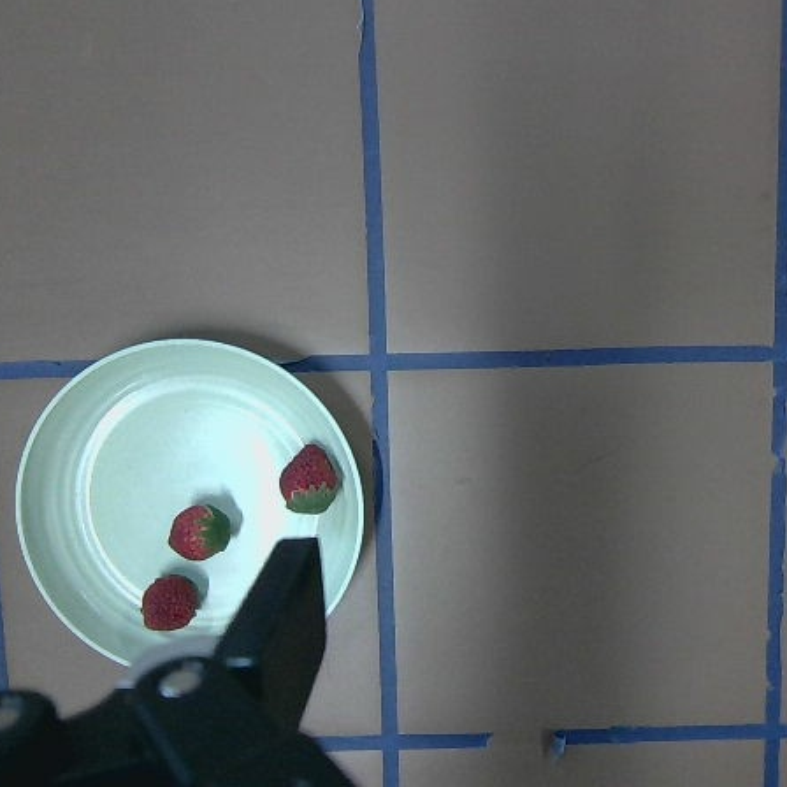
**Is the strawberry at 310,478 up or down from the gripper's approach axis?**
Down.

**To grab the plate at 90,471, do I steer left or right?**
Left.

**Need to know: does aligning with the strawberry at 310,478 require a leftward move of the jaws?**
Yes.

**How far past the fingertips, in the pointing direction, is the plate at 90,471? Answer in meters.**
0.300m.

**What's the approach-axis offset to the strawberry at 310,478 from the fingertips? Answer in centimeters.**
28.2cm.

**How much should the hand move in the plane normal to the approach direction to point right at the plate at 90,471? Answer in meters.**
Left by 0.261m and down by 0.090m.

